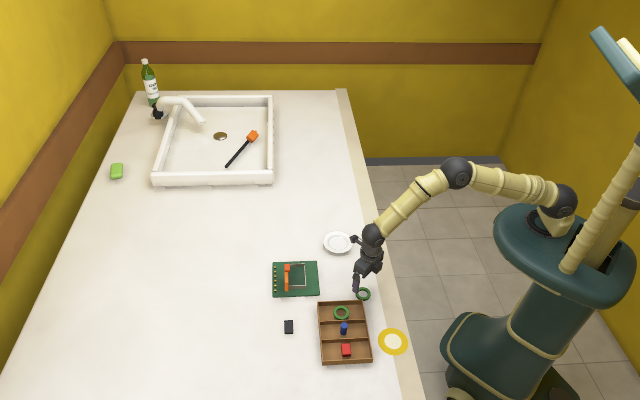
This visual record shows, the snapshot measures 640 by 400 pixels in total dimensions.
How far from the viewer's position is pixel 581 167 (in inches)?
103.13

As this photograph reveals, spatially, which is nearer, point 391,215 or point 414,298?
point 391,215

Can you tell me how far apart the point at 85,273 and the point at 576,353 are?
7.837 feet

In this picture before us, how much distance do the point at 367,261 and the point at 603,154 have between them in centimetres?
181.3

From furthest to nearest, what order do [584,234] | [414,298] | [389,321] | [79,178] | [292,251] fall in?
[414,298] → [79,178] → [292,251] → [389,321] → [584,234]

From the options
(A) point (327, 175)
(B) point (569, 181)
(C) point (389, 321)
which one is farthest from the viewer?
(B) point (569, 181)

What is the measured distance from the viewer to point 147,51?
9.208ft

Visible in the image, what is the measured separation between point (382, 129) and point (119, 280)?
7.585 feet

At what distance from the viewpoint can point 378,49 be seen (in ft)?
9.578

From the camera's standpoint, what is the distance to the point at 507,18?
2857mm

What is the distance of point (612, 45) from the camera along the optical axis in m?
0.925

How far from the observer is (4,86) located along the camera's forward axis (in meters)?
1.654

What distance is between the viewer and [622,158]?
2302 millimetres

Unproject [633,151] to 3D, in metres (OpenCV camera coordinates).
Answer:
(0.761, -0.118, 1.059)

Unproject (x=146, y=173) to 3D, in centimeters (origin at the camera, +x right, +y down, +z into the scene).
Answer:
(-80.6, -12.3, 202.9)

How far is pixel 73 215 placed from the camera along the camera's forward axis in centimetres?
217.2

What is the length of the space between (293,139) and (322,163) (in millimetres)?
250

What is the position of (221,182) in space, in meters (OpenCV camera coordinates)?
(-0.444, -0.079, 1.966)

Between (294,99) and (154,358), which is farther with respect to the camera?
(294,99)

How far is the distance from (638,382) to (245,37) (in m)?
2.929

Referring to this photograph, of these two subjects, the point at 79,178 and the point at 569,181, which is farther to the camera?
the point at 569,181

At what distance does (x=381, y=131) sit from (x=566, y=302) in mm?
2146

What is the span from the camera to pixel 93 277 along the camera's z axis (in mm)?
1580
